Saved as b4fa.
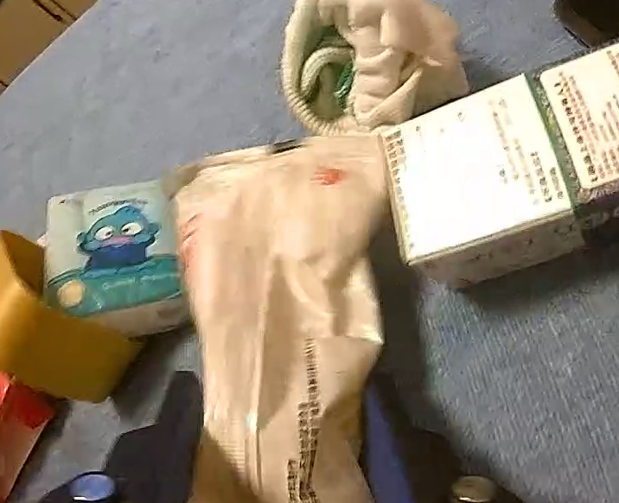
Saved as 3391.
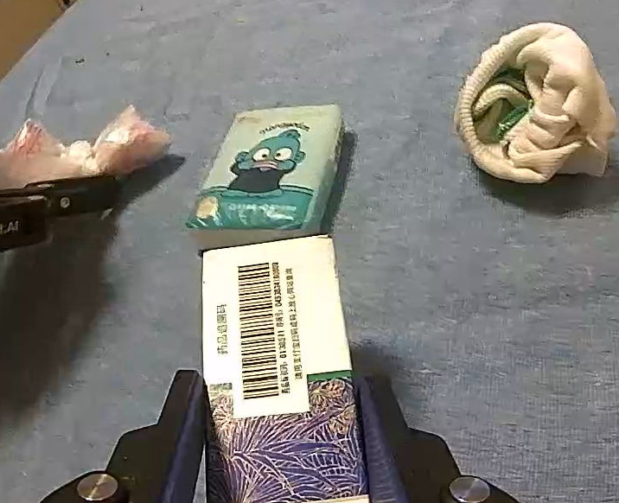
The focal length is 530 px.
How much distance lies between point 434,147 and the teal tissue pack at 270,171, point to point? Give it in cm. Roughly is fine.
7 centimeters

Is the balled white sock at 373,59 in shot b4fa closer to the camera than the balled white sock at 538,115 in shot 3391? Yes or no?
yes

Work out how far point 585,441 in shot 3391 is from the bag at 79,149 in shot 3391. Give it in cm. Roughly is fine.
27 centimeters

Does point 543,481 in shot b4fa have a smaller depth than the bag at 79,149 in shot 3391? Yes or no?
yes

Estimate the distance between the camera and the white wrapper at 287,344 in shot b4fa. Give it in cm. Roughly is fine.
12 centimeters

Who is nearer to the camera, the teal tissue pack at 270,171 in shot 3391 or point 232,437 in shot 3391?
point 232,437 in shot 3391

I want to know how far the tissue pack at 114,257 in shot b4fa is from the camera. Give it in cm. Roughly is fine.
18 centimeters

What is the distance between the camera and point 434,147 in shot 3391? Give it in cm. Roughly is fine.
23 centimeters

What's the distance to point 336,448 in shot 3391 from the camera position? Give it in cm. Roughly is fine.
11 centimeters

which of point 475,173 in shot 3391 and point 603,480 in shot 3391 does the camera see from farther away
point 475,173 in shot 3391

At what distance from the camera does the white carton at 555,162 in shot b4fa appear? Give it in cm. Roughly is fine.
10 centimeters

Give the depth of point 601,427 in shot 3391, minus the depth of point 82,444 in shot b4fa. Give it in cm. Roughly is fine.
-6 centimeters

